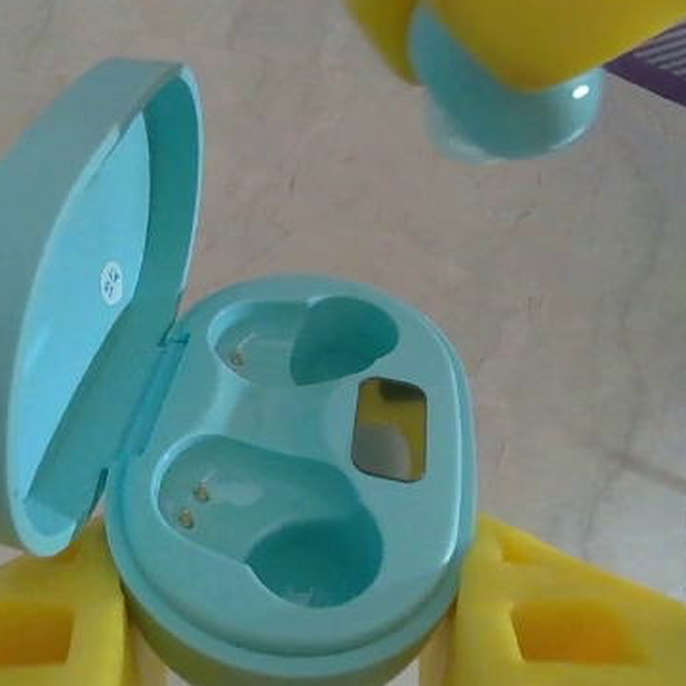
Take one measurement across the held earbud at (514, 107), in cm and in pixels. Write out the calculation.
Real span ≈ 1.8 cm
Opposite edges: (418, 73), (584, 132)
Span in pixels = √((584 - 418)² + (132 - 73)²) = 176 px
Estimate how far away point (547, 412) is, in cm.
35.8
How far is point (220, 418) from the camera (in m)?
0.086
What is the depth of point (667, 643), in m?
0.061
